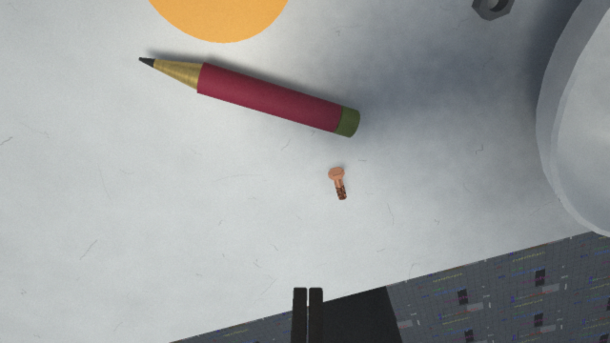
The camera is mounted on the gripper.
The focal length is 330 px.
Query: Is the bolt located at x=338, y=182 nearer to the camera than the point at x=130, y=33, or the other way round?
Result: the point at x=130, y=33
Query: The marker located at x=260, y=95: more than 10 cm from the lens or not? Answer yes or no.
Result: yes
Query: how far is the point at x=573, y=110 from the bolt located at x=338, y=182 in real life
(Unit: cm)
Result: 14.5 cm
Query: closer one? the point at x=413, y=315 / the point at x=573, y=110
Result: the point at x=573, y=110
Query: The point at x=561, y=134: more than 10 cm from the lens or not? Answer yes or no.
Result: yes
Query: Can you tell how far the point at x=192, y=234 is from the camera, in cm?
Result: 24.6 cm
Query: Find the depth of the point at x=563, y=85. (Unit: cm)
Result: 13.6 cm
